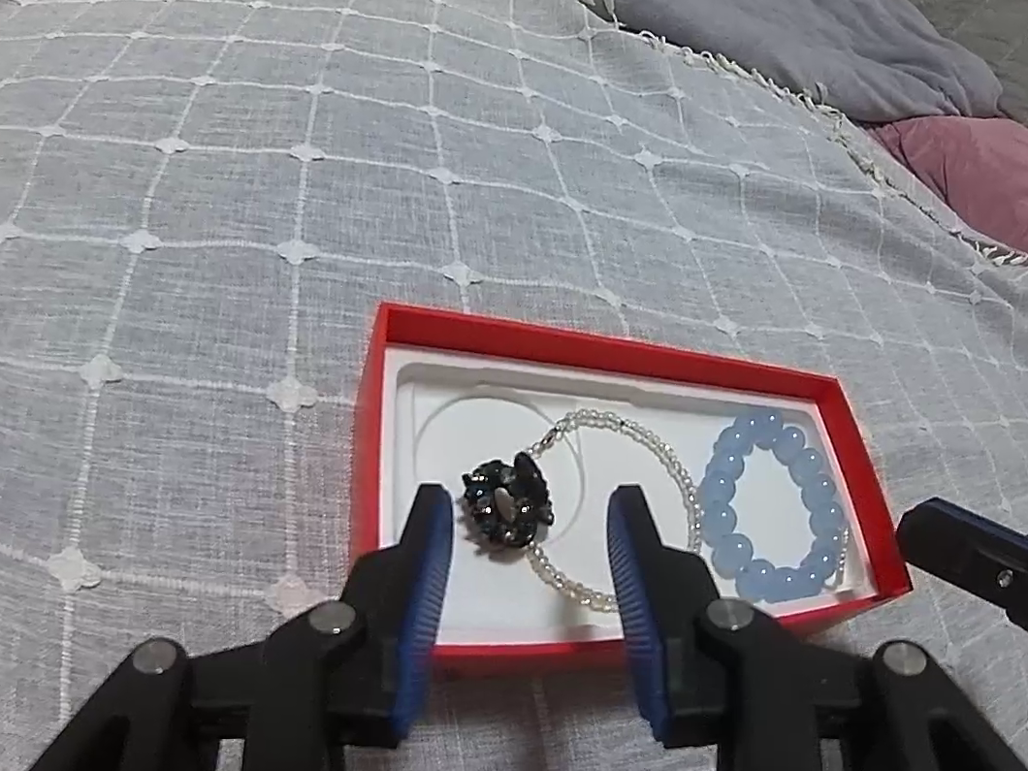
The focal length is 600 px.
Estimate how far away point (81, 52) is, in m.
0.268
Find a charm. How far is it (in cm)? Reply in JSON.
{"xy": [505, 498], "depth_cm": 14.8}
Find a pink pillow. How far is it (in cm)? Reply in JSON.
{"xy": [996, 175], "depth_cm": 61.9}
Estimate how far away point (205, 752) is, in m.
0.060
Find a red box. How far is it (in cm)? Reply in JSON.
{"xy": [398, 324], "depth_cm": 16.2}
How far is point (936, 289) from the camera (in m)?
0.452
